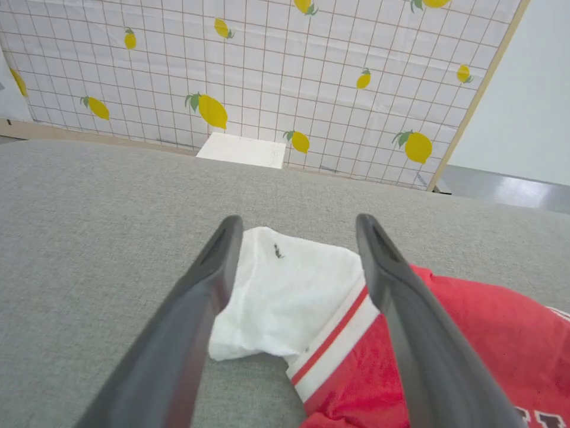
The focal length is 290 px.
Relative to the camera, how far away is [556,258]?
29.2cm

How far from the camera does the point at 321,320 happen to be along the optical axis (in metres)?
0.177

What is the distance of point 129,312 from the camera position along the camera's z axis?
0.621ft

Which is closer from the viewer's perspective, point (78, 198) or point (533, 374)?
point (533, 374)

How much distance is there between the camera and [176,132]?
88.1 cm

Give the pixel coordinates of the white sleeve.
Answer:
[283, 285]

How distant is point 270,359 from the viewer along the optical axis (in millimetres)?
178

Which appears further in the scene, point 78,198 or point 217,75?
point 217,75

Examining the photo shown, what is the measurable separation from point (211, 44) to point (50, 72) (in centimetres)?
48.1

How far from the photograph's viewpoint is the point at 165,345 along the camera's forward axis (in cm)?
6.6

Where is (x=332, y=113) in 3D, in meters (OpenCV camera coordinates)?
(0.131, -0.277, 0.798)

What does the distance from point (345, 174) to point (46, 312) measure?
0.825m

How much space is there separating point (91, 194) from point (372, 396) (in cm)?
28.5

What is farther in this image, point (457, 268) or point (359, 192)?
point (359, 192)

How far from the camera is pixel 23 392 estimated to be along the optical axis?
0.493 ft

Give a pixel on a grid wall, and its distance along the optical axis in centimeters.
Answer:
[265, 71], 74.3 centimeters

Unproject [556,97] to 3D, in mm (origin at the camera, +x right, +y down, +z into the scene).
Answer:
(856, -368, 870)

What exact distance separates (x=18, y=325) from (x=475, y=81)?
921 millimetres

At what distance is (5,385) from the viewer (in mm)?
151
